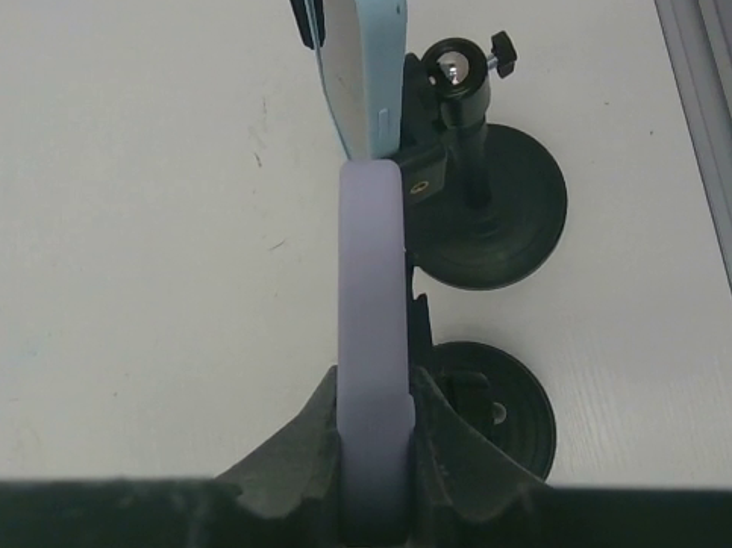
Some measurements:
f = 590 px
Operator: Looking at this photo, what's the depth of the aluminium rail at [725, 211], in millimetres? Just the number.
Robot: 369
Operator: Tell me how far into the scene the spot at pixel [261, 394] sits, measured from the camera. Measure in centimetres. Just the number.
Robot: 40.4
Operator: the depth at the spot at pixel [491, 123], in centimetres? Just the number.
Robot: 40.7
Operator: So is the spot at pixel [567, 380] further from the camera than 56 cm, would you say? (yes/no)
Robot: no
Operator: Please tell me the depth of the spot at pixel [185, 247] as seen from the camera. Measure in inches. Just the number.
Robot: 17.4
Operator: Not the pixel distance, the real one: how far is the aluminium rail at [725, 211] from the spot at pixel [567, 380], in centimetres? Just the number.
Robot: 14.9
